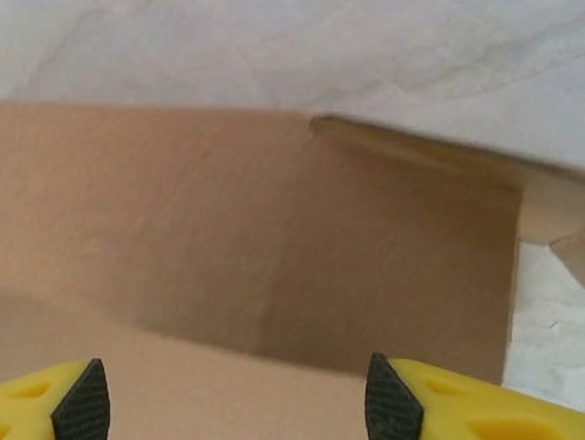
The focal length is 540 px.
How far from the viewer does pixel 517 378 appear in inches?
9.52

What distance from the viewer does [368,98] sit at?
0.864ft

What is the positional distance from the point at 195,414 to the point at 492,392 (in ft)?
0.739

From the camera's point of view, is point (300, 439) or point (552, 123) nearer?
point (552, 123)

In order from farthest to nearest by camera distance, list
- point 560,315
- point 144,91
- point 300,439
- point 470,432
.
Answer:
point 144,91, point 300,439, point 560,315, point 470,432

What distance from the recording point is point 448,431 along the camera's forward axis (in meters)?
0.069

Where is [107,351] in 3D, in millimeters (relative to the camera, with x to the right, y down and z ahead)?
(-100, 71, 287)

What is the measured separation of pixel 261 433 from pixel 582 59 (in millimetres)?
221

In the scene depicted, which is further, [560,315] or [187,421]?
[187,421]

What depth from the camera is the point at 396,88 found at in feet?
0.852

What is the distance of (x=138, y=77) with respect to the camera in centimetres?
30.4

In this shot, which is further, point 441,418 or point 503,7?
point 503,7

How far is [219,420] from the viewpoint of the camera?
0.897 ft

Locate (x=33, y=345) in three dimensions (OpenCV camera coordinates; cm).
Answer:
(-15.0, 7.3, 30.1)

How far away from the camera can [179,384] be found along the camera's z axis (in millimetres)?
276

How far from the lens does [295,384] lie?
0.859 ft

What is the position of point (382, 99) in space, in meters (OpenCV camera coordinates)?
(0.042, -0.058, 0.262)

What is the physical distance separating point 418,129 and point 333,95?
1.76 inches

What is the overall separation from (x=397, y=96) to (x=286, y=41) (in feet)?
0.214

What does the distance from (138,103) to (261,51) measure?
0.263 feet

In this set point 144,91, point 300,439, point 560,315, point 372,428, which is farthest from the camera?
point 144,91

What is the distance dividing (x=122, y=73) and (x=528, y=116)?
0.708 feet

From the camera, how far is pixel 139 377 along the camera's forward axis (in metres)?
0.283
